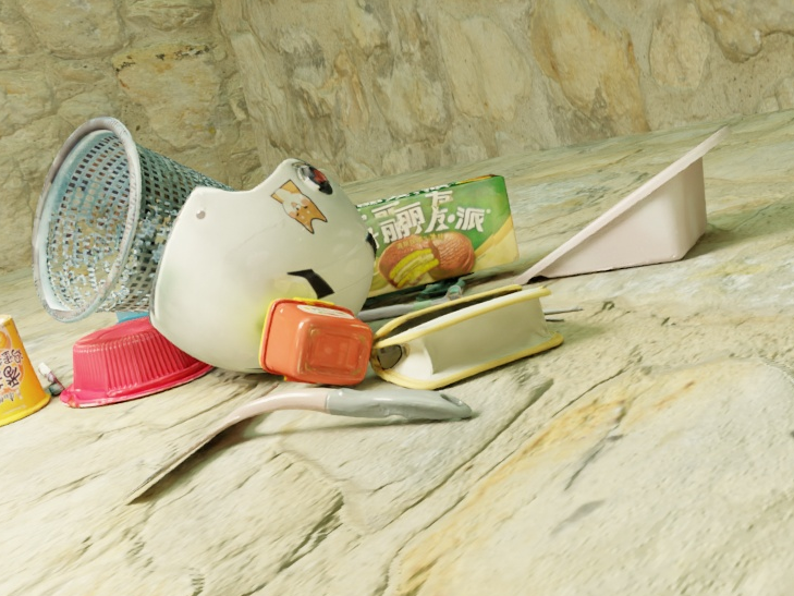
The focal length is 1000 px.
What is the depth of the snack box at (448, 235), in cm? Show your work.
Opposite edges: (376, 247), (512, 216)
Real span ≈ 17.8 cm
Span in pixels = √((512 − 376)² + (247 − 216)²) = 139 px
Distance from the camera = focal length × real span ÷ span in pixels = 1000 × 17.8 ÷ 139 = 128.1 cm
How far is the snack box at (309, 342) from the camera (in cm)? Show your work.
Opposite edges: (260, 342), (373, 342)
Real span ≈ 10.6 cm
Span in pixels = 373 − 260 = 113 px
Distance from the camera = focal length × real span ÷ span in pixels = 1000 × 10.6 ÷ 113 = 93.8 cm
